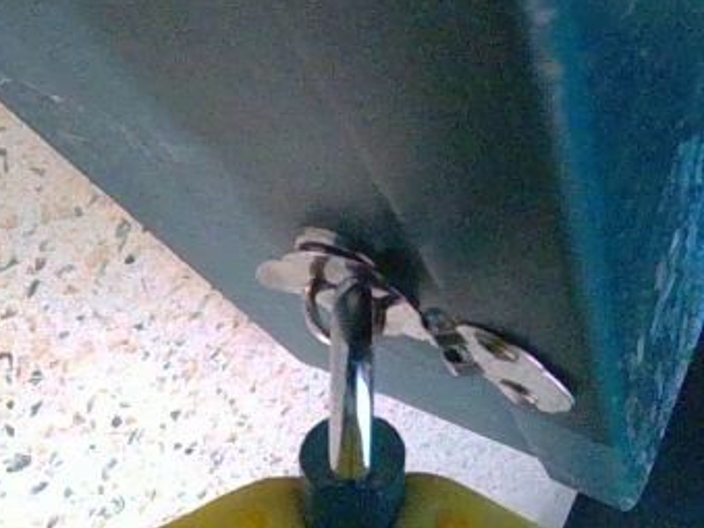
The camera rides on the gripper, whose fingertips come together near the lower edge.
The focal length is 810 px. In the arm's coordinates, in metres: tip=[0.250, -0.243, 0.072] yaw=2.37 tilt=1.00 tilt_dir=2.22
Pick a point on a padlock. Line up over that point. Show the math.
Padlock: at (354, 460)
Spot straight below the gripper: (12, 329)
Offset right in the image: about -0.005 m (measured parallel to the ground, though from here the point appears right of the landing spot)
Offset up in the image: about 0.018 m (measured parallel to the ground, though from here the point appears below the landing spot)
Image right, in the arm's axes = (cos(yaw), sin(yaw)) = (cos(2.37), sin(2.37)) = (-0.717, 0.697)
Image up, in the arm's axes = (-sin(yaw), cos(yaw)) = (-0.697, -0.717)
Move = offset right * image right + offset up * image up = -0.005 * (-0.717, 0.697) + 0.018 * (-0.697, -0.717) = (-0.009, -0.016) m
Target = tip + move = (0.250, -0.243) + (-0.009, -0.016) = (0.241, -0.259) m
Distance to move = sqrt((-0.009)^2 + (-0.016)^2) = 0.018 m
Lined up already (within 0.02 m)? 0.018 < 0.02, so yes
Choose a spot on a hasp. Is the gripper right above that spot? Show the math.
Hasp: at (474, 350)
Spot straight below the gripper: (12, 329)
Offset right in the image: about 0.014 m
Offset up in the image: about 0.020 m (measured parallel to the ground, though from here the point appears below the landing spot)
Image right, in the arm's axes = (cos(yaw), sin(yaw)) = (cos(2.37), sin(2.37)) = (-0.717, 0.697)
Image up, in the arm's axes = (-sin(yaw), cos(yaw)) = (-0.697, -0.717)
Move = offset right * image right + offset up * image up = 0.014 * (-0.717, 0.697) + 0.020 * (-0.697, -0.717) = (-0.024, -0.005) m
Target = tip + move = (0.250, -0.243) + (-0.024, -0.005) = (0.226, -0.248) m
Distance to move = sqrt((-0.024)^2 + (-0.005)^2) = 0.025 m
Lined up (within 0.02 m)? 0.025 >= 0.02, so no
